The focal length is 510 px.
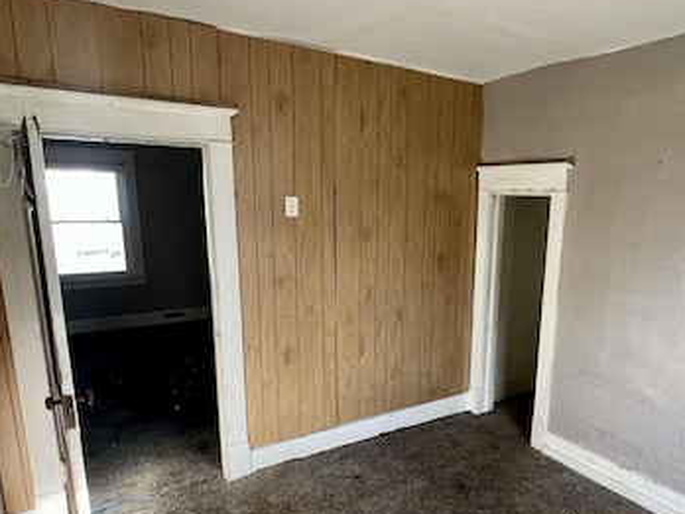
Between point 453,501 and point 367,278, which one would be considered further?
point 367,278

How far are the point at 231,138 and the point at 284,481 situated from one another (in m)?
1.85

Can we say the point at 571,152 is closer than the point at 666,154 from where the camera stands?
No

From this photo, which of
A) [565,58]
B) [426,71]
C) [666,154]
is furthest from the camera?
[426,71]

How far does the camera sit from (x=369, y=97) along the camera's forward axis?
10.1 feet

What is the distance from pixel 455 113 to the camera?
11.0ft

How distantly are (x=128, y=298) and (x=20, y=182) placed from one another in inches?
169

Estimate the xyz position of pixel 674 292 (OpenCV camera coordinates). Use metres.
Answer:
(1.60, 0.17, 2.21)

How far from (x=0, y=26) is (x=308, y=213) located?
1.43m

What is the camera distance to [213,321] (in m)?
2.87

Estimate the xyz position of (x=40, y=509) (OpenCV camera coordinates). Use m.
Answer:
(-1.38, 1.20, 2.61)

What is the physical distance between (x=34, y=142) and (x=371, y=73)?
5.87ft

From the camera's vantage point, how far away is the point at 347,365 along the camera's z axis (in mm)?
3215

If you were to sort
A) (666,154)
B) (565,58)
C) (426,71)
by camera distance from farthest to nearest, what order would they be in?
(426,71), (565,58), (666,154)

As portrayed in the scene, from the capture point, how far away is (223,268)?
2793 millimetres

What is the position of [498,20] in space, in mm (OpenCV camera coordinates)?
(715, -1042, 2294)

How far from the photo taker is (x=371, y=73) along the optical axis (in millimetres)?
3076

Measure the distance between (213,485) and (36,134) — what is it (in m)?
1.93

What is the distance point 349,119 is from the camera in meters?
3.04

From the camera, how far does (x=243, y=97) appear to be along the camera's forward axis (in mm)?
2782

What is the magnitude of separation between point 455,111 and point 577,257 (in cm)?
126

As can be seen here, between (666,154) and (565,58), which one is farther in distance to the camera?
(565,58)

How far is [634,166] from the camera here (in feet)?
7.88
